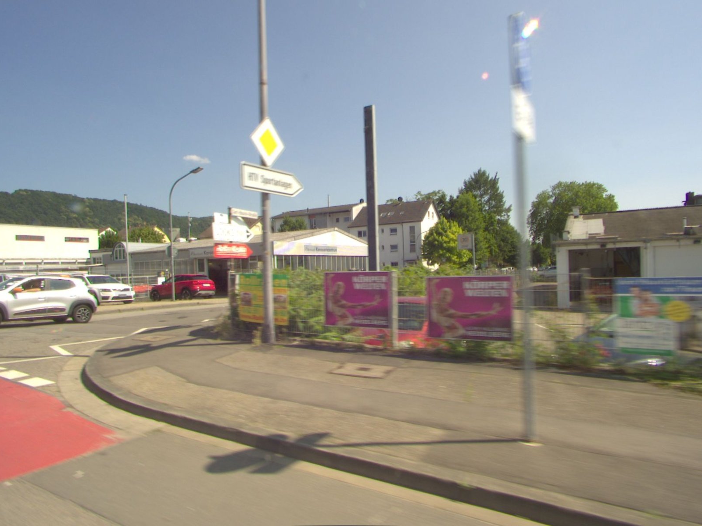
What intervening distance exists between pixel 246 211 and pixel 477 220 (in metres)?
72.9

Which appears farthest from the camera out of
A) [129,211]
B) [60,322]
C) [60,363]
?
[129,211]

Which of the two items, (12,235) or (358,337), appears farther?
(12,235)

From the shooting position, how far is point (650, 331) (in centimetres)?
491

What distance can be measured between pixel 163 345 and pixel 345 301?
10.8 feet

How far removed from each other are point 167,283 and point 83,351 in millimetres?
18143

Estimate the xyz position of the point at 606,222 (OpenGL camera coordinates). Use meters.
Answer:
(19.05, 2.89, -32.62)

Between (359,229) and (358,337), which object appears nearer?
(358,337)

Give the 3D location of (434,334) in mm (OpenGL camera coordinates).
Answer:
(1173, -976, -6106)

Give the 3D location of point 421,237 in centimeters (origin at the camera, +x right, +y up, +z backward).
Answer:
(1125, 389, -6893)

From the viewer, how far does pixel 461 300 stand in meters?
5.91

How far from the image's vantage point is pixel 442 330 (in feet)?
19.9

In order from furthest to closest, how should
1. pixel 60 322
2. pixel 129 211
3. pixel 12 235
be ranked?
pixel 12 235
pixel 129 211
pixel 60 322

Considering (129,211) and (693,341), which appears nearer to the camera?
(693,341)

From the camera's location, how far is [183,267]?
43.3 metres

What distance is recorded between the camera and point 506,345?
19.5 ft

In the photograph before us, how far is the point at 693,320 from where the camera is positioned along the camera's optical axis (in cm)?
470

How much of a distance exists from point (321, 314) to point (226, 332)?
73.1 inches

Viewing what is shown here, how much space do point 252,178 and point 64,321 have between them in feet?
35.3

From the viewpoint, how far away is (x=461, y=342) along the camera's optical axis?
5913 mm

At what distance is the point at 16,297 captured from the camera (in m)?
12.0

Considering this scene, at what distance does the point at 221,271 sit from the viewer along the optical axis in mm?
53734

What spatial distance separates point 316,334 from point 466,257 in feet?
198
